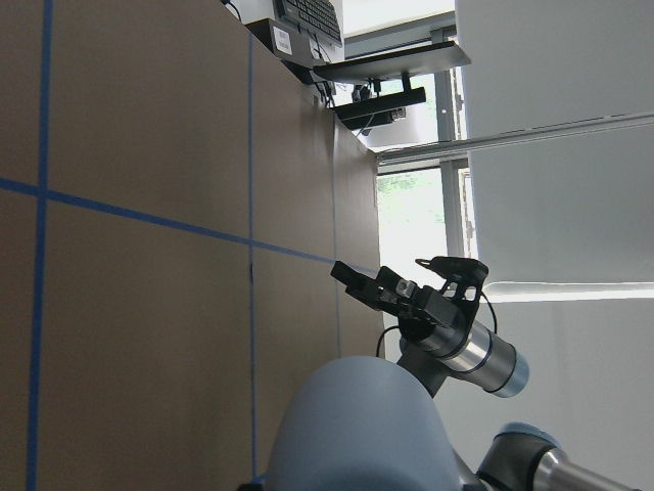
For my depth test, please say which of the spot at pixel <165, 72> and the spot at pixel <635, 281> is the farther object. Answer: the spot at pixel <635, 281>
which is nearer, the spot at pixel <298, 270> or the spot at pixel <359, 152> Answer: the spot at pixel <298, 270>
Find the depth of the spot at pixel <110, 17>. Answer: approx. 0.57 metres
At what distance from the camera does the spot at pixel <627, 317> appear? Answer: approx. 2.17 metres
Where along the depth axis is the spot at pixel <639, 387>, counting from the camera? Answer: approx. 2.13 metres
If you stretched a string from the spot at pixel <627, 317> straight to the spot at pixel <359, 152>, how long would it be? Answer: approx. 1.59 metres
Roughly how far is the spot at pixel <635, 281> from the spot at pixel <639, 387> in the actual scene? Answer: approx. 0.47 metres
